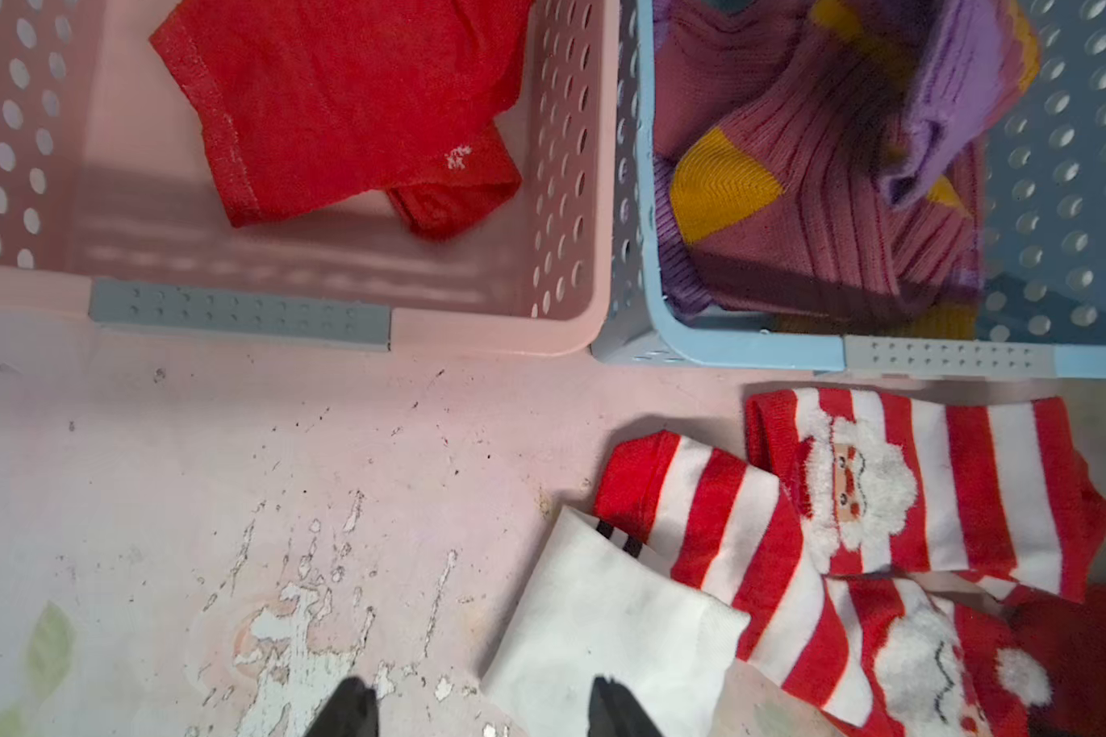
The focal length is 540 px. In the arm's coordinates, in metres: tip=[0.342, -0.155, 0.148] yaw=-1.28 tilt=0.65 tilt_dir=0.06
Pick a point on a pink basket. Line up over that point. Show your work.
Pink basket: pixel (25, 189)
Going straight down, the gripper lands at: (429, 556)
Gap right in the picture: about -0.151 m
Gap up in the picture: about 0.130 m
Picture right, in the arm's axes = (cos(yaw), sin(yaw)) = (cos(-1.28), sin(-1.28)) = (0.287, -0.958)
Picture up, in the arm's axes = (-sin(yaw), cos(yaw)) = (0.958, 0.287)
Move = gap right * picture right + gap up * picture up = -0.151 * (0.287, -0.958) + 0.130 * (0.958, 0.287) = (0.081, 0.182) m
Target = tip + move = (0.342, -0.155) + (0.081, 0.182) = (0.423, 0.027) m
Length of the move = sqrt(0.081^2 + 0.182^2) = 0.199 m
Lined up before moving (within 0.02 m)? 0.199 >= 0.02, so no
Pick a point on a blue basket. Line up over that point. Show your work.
Blue basket: pixel (1090, 306)
Going straight down, the gripper lands at: (429, 556)
Gap right in the picture: about 0.262 m
Gap up in the picture: about 0.094 m
Picture right, in the arm's axes = (cos(yaw), sin(yaw)) = (cos(-1.28), sin(-1.28)) = (0.287, -0.958)
Picture up, in the arm's axes = (-sin(yaw), cos(yaw)) = (0.958, 0.287)
Move = gap right * picture right + gap up * picture up = 0.262 * (0.287, -0.958) + 0.094 * (0.958, 0.287) = (0.165, -0.224) m
Target = tip + move = (0.342, -0.155) + (0.165, -0.224) = (0.507, -0.379) m
Length of the move = sqrt(0.165^2 + (-0.224)^2) = 0.278 m
Lined up before moving (within 0.02 m)? 0.278 >= 0.02, so no
